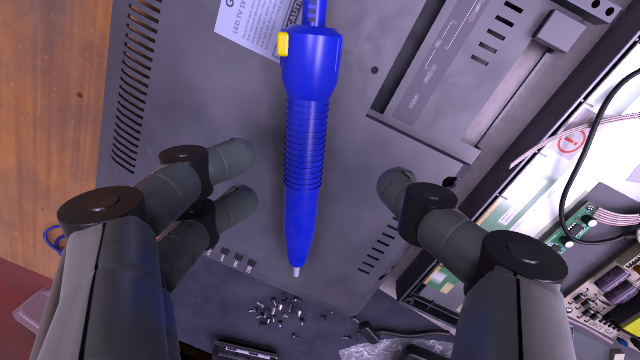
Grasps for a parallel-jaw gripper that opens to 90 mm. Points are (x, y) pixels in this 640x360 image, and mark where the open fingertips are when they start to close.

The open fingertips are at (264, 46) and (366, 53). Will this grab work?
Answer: No

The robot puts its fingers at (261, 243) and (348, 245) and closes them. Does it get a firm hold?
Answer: No

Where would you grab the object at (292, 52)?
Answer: [[272, 161], [340, 167]]

